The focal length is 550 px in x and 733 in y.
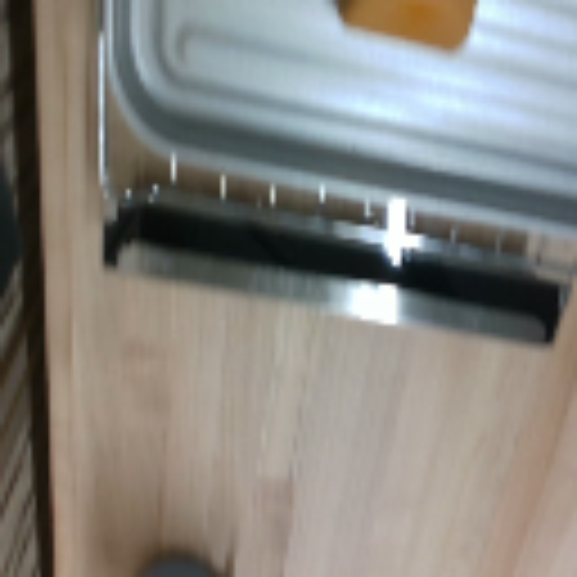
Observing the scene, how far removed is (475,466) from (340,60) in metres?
0.278

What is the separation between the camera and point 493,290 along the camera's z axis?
0.333m

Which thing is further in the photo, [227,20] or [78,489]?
[78,489]

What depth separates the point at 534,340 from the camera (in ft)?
1.135

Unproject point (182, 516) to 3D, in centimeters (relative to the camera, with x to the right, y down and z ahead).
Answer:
(-8.0, 12.9, 42.2)

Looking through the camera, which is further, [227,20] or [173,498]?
[173,498]

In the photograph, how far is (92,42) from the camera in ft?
0.926

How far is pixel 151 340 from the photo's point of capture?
1.184 ft

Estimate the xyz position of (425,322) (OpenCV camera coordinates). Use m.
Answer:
(0.082, 0.016, 0.333)

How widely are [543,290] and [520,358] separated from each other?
6.8 cm

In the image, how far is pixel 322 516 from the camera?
0.438 m

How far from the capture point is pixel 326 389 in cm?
39.1

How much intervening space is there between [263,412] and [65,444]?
0.137 meters

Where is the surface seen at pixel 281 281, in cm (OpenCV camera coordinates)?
(-0.4, -0.2, 31.6)

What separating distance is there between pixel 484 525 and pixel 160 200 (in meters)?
0.329

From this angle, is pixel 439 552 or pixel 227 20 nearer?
pixel 227 20

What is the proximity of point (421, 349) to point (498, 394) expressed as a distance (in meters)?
0.068

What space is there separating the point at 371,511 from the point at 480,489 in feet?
0.280

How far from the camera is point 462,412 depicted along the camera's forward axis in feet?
1.341

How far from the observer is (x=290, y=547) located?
17.66 inches

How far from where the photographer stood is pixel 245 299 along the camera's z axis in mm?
356
